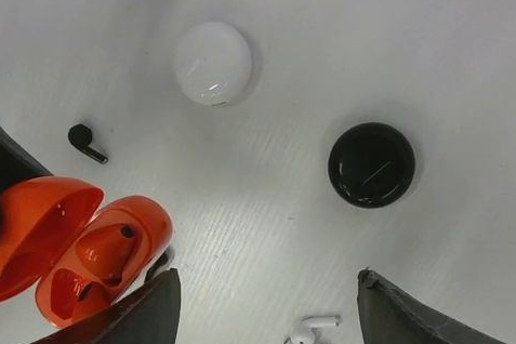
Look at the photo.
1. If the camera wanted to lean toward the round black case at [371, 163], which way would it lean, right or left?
Right.
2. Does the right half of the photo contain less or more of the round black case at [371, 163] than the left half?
More.
